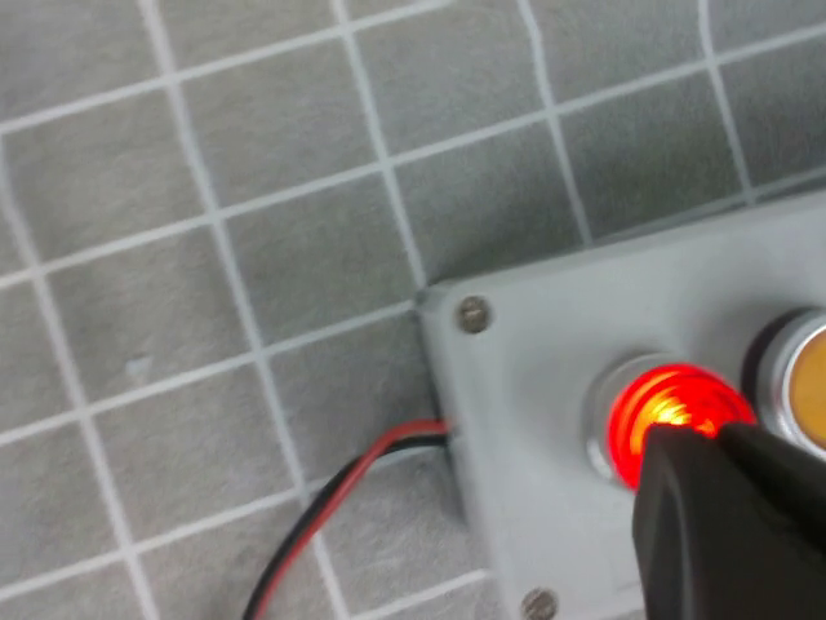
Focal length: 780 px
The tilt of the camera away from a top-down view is 4 degrees.
